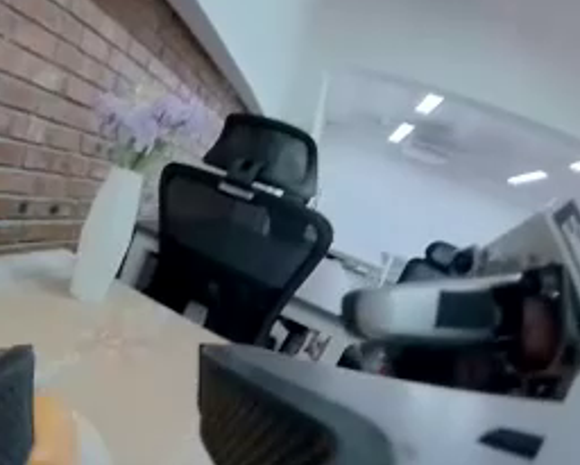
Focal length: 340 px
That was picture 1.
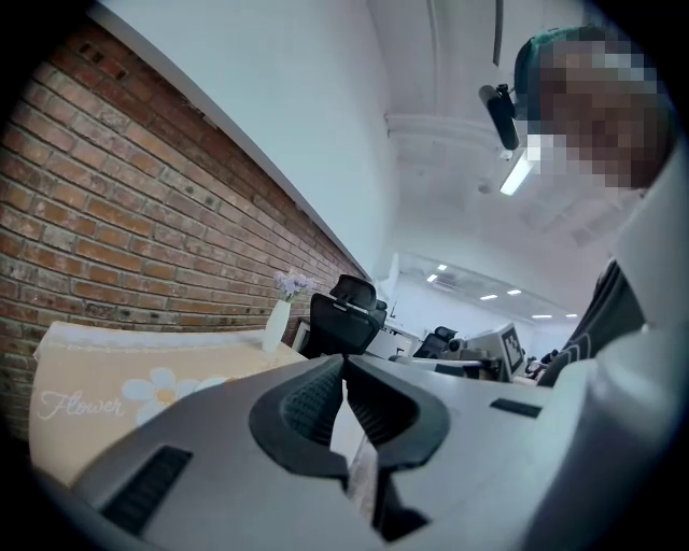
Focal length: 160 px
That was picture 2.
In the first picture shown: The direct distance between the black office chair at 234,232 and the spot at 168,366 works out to 57.4 cm.
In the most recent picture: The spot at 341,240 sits 126.7 cm from the camera.
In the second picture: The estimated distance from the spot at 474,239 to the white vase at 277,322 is 330.9 cm.
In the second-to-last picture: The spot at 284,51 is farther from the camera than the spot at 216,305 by 96.5 cm.
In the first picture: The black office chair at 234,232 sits 96.8 cm from the camera.
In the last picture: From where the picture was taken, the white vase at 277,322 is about 58.1 cm away.
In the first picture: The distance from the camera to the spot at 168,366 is 42.2 cm.
